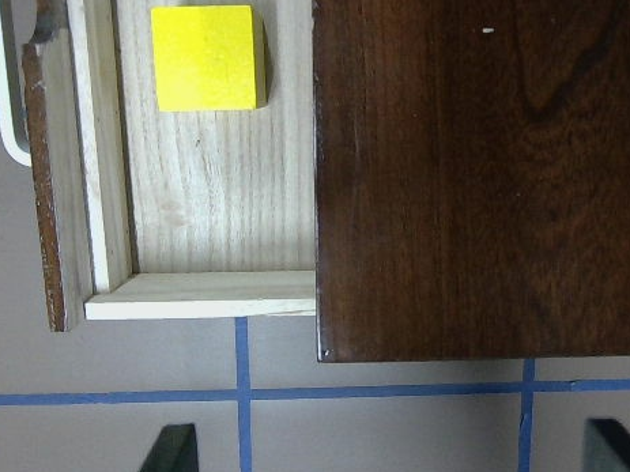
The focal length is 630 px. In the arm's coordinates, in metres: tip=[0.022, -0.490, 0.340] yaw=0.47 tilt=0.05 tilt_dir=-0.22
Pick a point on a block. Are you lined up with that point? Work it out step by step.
Block: pixel (207, 46)
Going straight down, the gripper lands at: (354, 291)
Gap right in the image ≈ -0.067 m
Gap up in the image ≈ 0.115 m
Image right, in the arm's axes = (cos(yaw), sin(yaw)) = (cos(0.47), sin(0.47)) = (0.892, 0.453)
Image up, in the arm's axes = (-sin(yaw), cos(yaw)) = (-0.453, 0.892)
Move = gap right × image right + gap up × image up = -0.067 × (0.892, 0.453) + 0.115 × (-0.453, 0.892) = (-0.112, 0.072) m
New position = tip + move = (0.022, -0.490) + (-0.112, 0.072) = (-0.090, -0.418) m
Distance to move = √((-0.112)² + 0.072²) = 0.133 m
Lined up (within 0.02 m)? 0.133 ≥ 0.02, so no
